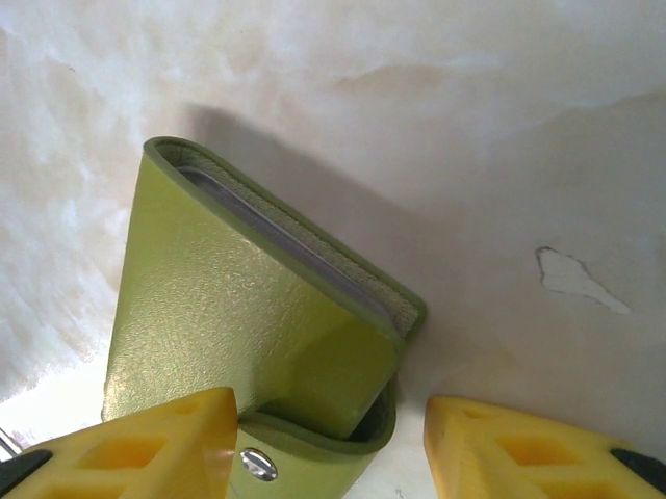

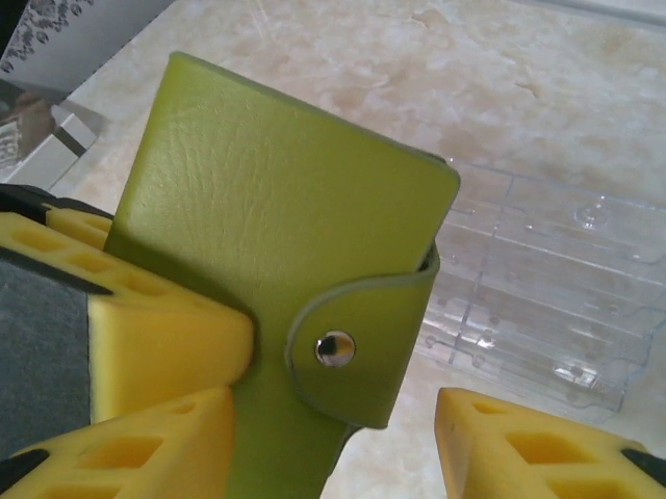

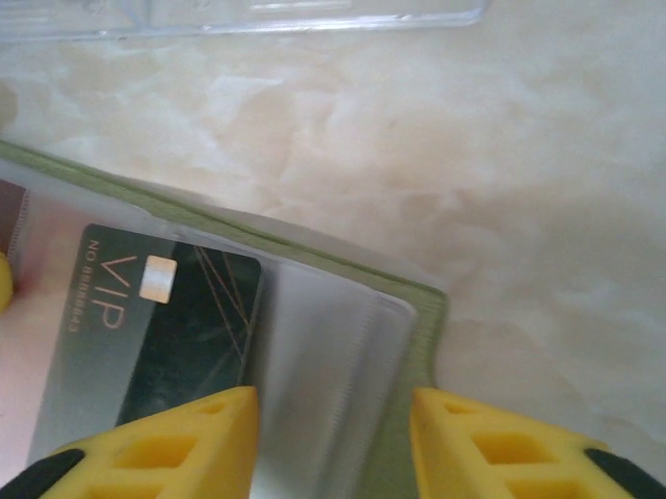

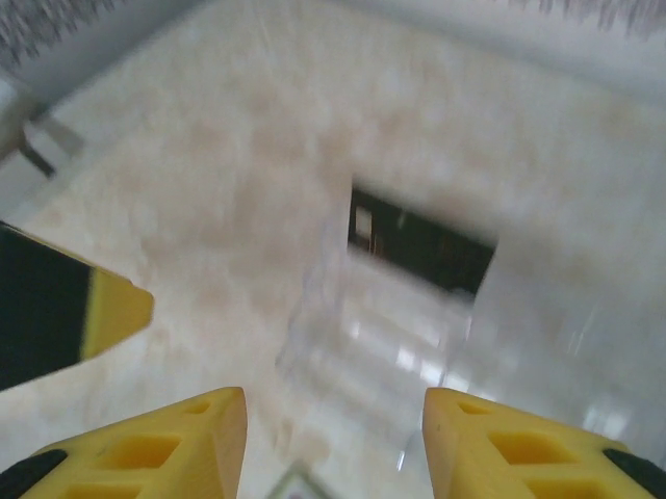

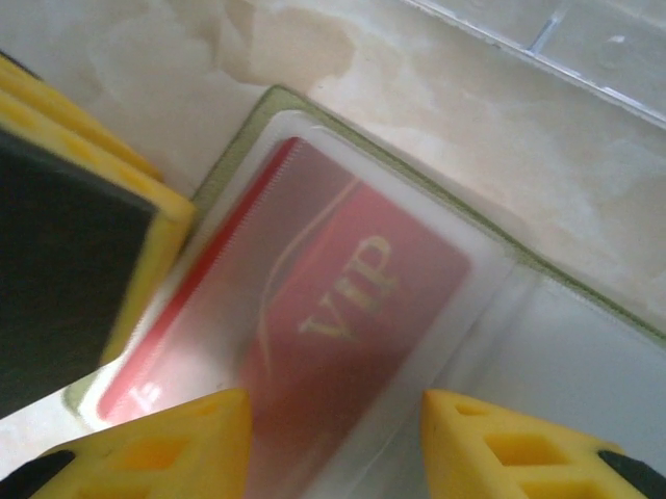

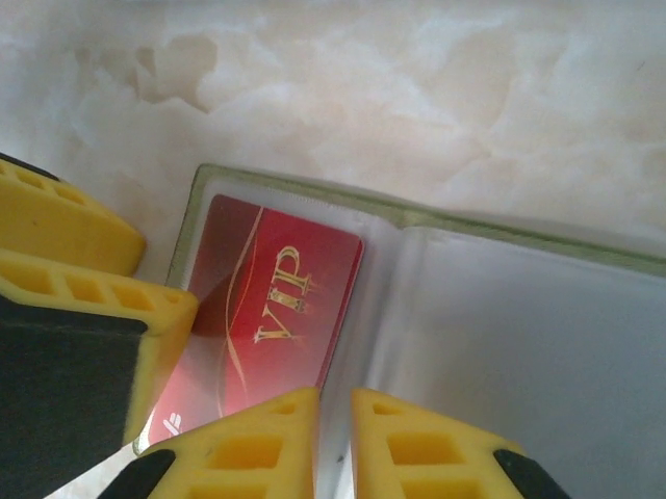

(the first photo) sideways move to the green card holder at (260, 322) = 1.5 cm to the left.
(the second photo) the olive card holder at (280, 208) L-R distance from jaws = 1.3 cm to the left.
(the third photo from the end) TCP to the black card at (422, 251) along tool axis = 13.6 cm.
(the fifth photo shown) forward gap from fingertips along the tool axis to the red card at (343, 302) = 2.1 cm.
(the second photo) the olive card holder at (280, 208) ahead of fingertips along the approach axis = 2.5 cm.
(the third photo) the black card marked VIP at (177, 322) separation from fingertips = 4.5 cm.
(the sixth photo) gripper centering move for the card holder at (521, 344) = 4.5 cm to the right, 0.9 cm up.
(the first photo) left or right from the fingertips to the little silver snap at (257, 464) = Left.
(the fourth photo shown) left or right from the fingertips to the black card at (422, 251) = Right.
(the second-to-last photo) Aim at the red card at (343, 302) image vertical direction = Up.
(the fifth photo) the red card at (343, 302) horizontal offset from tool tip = 0.2 cm to the right.
